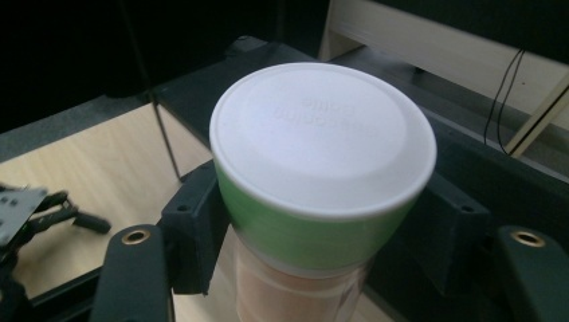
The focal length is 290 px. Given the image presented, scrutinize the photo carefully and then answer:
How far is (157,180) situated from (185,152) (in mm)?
68

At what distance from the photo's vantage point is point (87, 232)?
371 millimetres

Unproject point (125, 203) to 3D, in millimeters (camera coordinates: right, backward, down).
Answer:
(-222, -407, 60)

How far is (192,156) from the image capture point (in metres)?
0.48

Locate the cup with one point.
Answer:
[322, 195]

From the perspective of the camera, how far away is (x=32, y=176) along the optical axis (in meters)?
0.43

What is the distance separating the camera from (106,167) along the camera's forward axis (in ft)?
1.48

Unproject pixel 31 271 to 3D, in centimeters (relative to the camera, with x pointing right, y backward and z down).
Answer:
(-29.1, -33.4, 12.8)

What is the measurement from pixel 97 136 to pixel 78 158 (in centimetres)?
5.7

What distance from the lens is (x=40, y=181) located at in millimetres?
424

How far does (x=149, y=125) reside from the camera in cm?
52.6

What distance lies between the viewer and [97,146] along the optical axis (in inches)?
18.92

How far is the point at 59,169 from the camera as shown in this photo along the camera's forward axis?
44.3 cm

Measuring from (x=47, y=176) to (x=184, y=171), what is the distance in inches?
7.86
